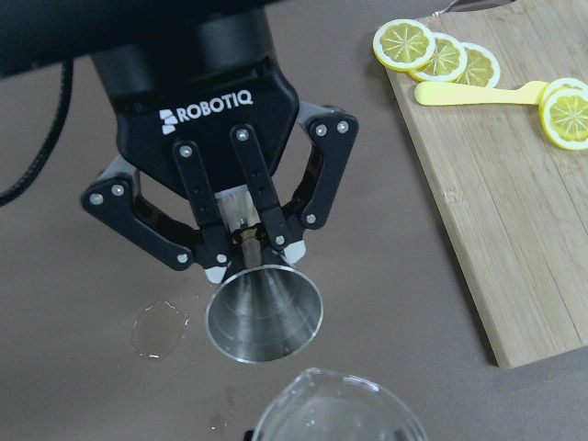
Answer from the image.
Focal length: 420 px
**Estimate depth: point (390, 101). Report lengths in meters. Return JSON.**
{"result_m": 0.412}

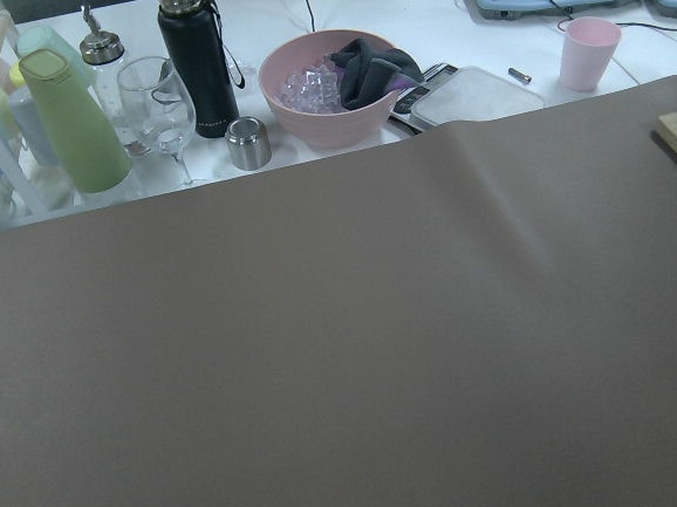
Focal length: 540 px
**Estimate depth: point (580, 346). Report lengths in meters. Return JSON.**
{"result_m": 0.451}

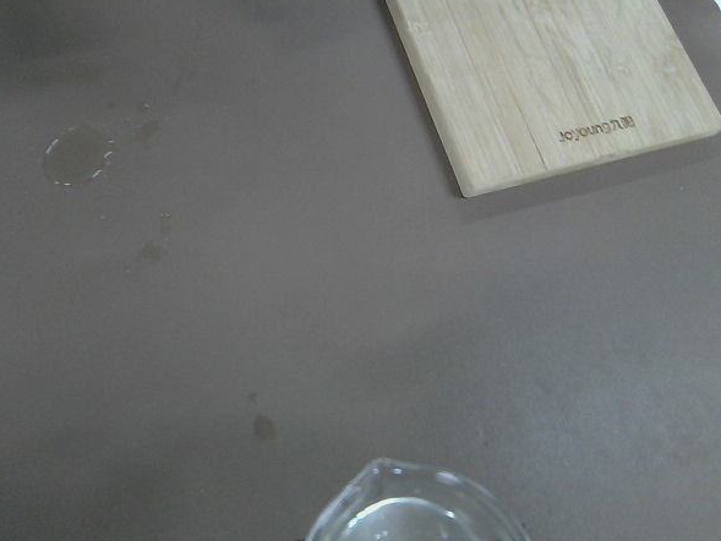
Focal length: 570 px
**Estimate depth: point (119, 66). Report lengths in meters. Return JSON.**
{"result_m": 0.410}

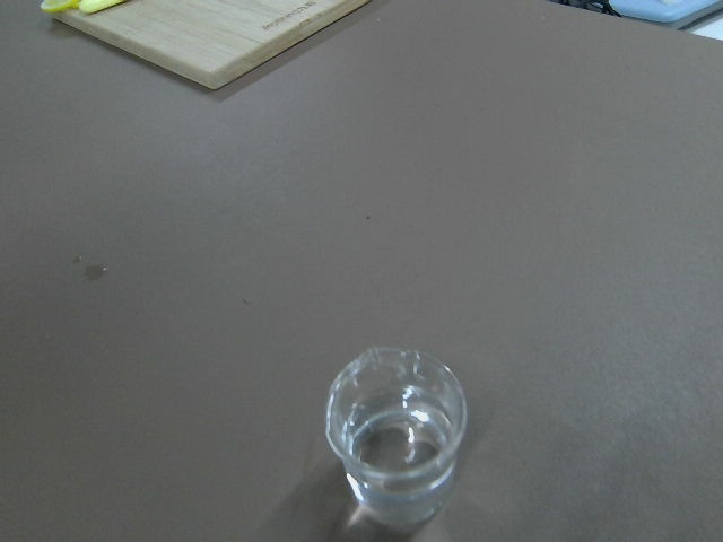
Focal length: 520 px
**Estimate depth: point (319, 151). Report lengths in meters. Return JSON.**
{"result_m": 0.392}

